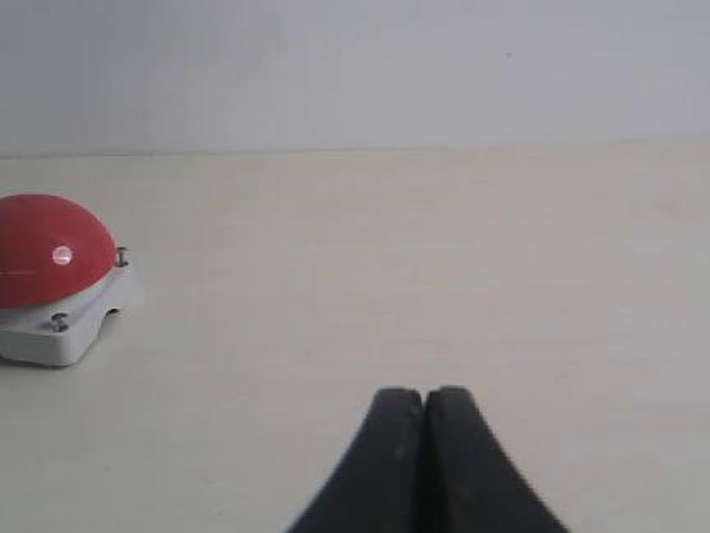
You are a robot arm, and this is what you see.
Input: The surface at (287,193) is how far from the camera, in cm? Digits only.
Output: 62.8
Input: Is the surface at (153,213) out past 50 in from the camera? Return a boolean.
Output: false
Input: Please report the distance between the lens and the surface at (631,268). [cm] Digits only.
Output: 50.6
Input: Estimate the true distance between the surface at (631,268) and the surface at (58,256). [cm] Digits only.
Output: 33.7
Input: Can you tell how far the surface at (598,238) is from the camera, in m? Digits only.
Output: 0.540
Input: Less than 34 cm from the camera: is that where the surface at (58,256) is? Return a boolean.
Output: false
